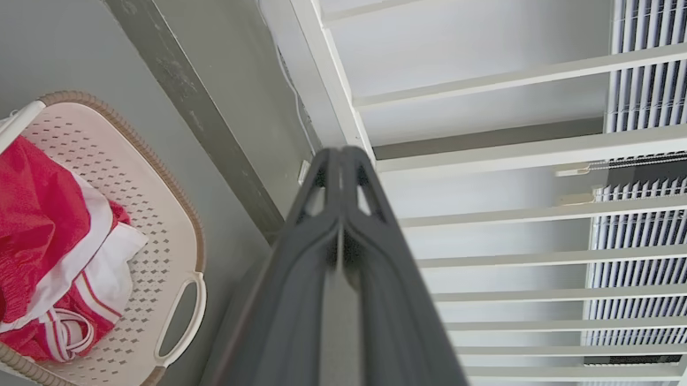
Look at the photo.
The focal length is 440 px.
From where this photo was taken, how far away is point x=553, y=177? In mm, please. 1131 millimeters
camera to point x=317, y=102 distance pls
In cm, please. 110 centimeters
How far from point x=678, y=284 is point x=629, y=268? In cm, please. 11 centimeters
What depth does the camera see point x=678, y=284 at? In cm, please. 113 centimeters
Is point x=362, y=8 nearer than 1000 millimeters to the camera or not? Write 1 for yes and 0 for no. 1
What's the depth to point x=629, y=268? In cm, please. 119 centimeters
